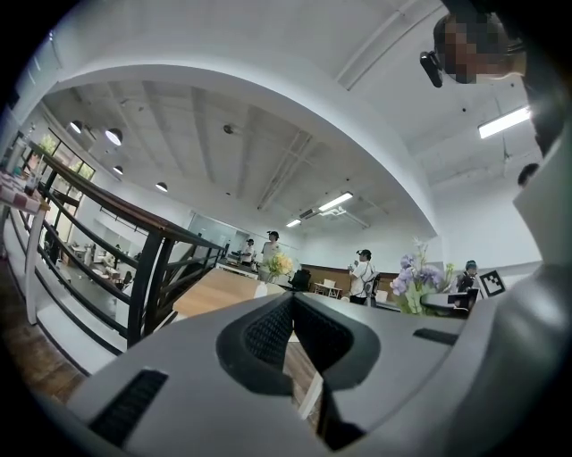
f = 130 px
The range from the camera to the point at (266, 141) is 2.87 meters.
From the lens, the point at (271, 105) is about 0.91 meters away.
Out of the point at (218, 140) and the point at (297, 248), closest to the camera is the point at (218, 140).
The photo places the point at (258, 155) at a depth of 3.41 meters.
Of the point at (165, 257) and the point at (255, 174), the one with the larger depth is the point at (255, 174).
